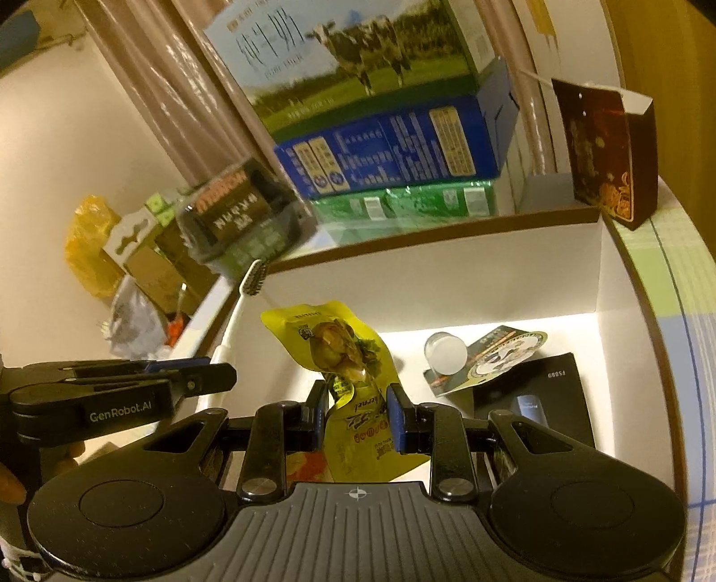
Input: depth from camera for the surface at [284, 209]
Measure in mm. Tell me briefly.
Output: About 498 millimetres.
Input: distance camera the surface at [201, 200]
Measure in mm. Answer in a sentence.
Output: It's about 435 millimetres away.
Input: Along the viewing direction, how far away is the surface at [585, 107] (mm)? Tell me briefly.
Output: 217 millimetres or so.
